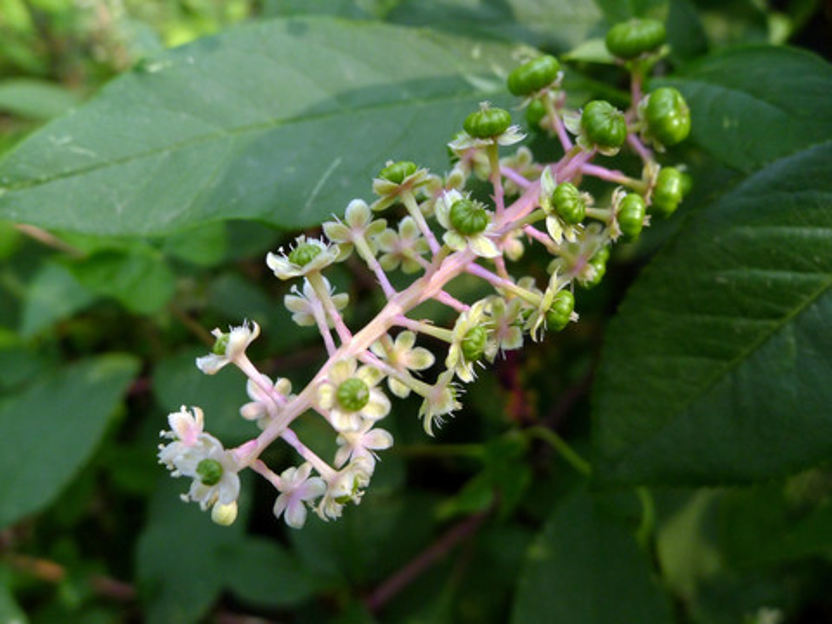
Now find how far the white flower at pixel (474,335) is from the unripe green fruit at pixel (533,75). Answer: Approximately 3.7 centimeters.
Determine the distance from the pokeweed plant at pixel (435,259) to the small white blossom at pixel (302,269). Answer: The distance is about 1.5 centimeters.
